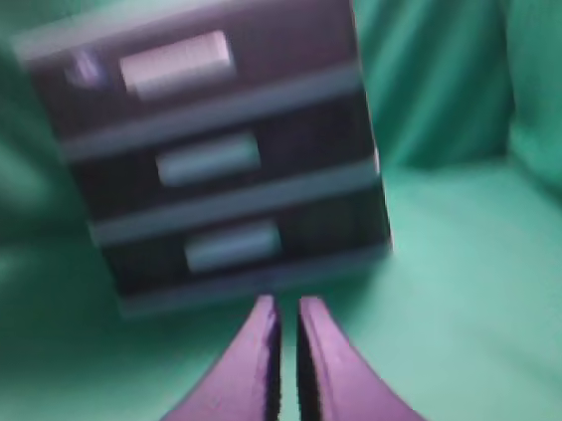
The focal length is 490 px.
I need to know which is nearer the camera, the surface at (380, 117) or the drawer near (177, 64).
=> The drawer near (177, 64).
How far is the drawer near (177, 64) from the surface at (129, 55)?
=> 4.6 centimetres.
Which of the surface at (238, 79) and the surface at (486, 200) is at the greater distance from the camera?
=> The surface at (486, 200).
